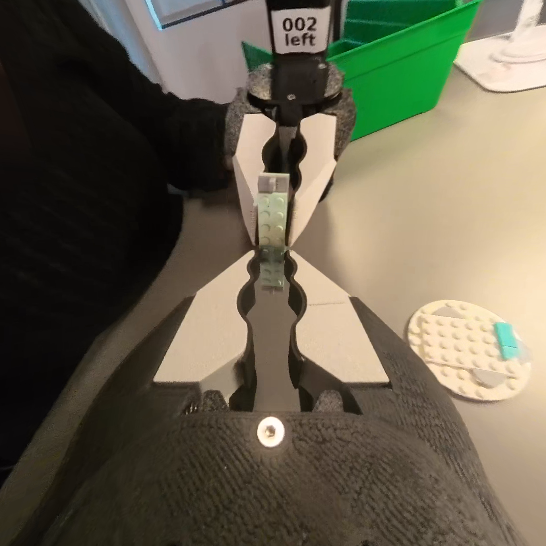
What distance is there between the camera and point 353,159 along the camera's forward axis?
300mm

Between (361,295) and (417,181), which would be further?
(417,181)

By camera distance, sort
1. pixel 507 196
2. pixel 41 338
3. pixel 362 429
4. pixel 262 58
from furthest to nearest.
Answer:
pixel 262 58, pixel 507 196, pixel 41 338, pixel 362 429

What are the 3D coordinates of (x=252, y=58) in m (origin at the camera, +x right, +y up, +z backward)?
(-0.034, 0.357, -0.381)

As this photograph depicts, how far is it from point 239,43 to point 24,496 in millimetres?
3142

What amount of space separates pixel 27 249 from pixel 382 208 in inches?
11.79

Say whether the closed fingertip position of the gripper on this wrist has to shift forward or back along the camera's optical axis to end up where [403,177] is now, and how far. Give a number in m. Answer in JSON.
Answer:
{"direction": "forward", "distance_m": 0.106}

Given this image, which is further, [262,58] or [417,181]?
[262,58]

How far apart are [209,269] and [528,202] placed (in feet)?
0.996

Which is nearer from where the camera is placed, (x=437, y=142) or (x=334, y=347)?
(x=334, y=347)

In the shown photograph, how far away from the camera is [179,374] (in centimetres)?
6.6

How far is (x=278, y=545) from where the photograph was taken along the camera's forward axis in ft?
0.120

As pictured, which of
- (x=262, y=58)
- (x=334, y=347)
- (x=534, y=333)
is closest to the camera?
(x=334, y=347)

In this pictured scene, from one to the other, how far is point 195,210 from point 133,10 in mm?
3271

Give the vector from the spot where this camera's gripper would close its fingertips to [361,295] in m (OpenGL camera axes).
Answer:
(0.073, -0.032, -0.035)

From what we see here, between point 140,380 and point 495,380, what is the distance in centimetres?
18.2

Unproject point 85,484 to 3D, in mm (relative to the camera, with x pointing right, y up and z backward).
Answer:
(-38, -43, -46)

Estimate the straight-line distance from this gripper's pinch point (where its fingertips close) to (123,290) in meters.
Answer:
0.165

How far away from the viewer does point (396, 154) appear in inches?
11.31

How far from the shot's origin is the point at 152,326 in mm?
214

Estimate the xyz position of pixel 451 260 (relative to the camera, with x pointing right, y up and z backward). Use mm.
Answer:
(147, 10, -189)

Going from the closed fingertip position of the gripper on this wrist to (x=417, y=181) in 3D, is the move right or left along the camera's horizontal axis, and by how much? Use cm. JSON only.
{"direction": "right", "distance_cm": 15.9}

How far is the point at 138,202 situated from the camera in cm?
22.9

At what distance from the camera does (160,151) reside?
0.312 metres

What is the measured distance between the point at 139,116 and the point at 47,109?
12.2 centimetres

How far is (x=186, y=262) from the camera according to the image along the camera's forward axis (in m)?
0.255

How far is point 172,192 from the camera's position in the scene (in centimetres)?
34.5
